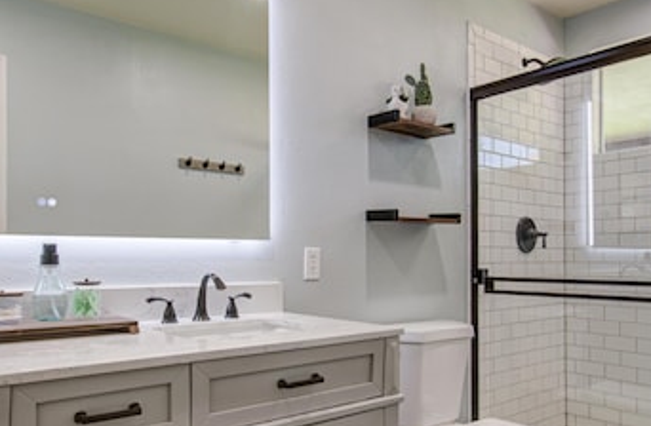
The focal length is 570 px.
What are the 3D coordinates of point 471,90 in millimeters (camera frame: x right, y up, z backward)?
(703, 595, -2817)

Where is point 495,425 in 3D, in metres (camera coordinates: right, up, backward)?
(0.64, -0.80, -2.15)

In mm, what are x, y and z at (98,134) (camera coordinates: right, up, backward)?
(-687, 237, -1688)

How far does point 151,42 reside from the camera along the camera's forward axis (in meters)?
1.82

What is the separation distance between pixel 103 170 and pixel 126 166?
0.24 ft

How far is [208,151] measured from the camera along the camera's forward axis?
1905 mm

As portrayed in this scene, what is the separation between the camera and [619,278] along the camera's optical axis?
2.62 meters

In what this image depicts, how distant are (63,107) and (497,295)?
2091mm

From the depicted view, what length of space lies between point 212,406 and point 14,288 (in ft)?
2.29

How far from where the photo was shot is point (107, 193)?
1683mm

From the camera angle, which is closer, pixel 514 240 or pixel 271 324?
pixel 271 324

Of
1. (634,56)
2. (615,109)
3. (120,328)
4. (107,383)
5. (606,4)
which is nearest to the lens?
(107,383)

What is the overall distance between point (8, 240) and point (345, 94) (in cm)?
133

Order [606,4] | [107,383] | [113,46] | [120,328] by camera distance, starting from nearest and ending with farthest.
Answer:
[107,383] → [120,328] → [113,46] → [606,4]

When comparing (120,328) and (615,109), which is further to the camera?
(615,109)

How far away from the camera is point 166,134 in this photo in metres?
1.84

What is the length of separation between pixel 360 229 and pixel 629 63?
1.41 m

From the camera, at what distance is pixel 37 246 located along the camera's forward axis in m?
1.56

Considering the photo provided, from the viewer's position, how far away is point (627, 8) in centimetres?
322

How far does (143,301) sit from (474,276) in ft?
5.44

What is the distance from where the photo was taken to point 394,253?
7.98ft

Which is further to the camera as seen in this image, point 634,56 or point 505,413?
point 505,413

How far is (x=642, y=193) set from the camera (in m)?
2.70
